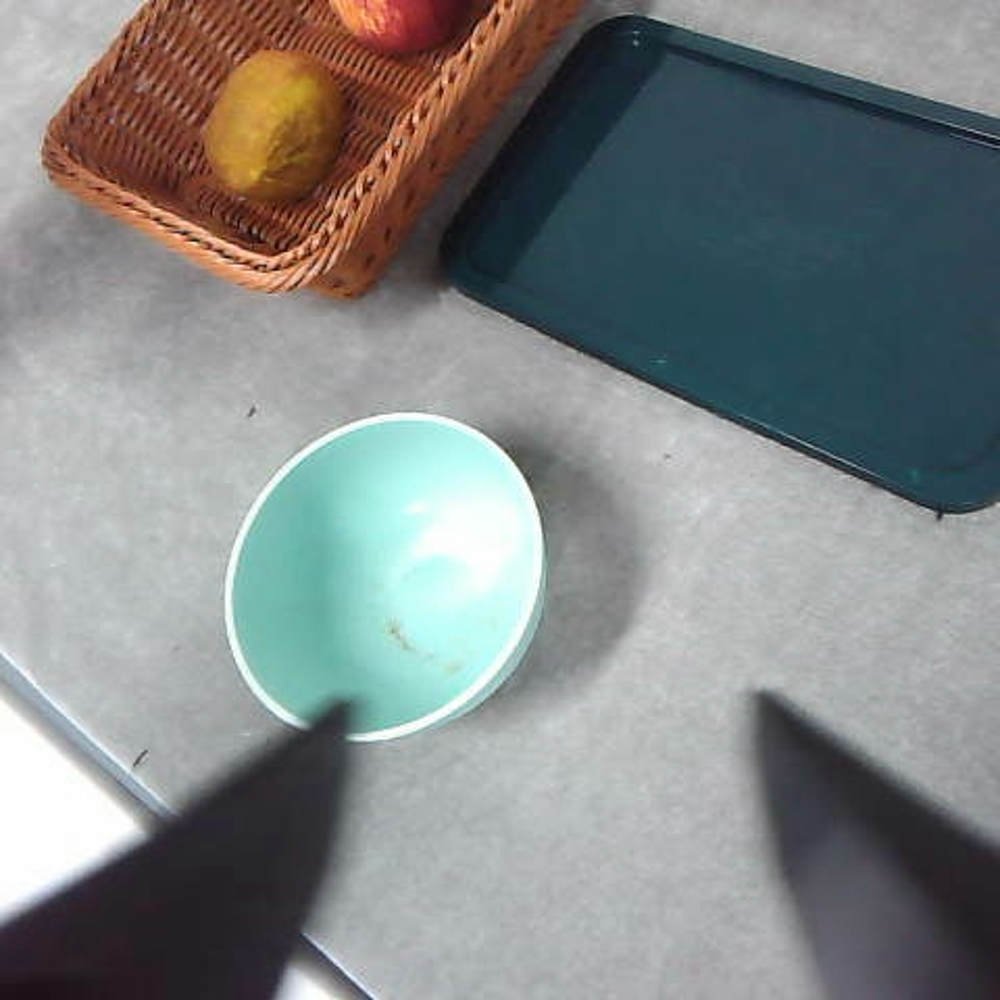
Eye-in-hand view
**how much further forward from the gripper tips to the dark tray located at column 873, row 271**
Close to 28.2 centimetres.

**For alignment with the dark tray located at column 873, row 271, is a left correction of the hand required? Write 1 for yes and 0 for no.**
0

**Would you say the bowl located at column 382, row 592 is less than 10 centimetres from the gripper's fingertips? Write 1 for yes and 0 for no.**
0

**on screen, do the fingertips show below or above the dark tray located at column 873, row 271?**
The fingertips appear below the dark tray located at column 873, row 271 in the photo.

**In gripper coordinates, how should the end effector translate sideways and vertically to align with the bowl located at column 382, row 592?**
Shift 7.0 centimetres left and 10.5 centimetres down.

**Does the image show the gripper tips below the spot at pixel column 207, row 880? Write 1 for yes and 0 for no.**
0.

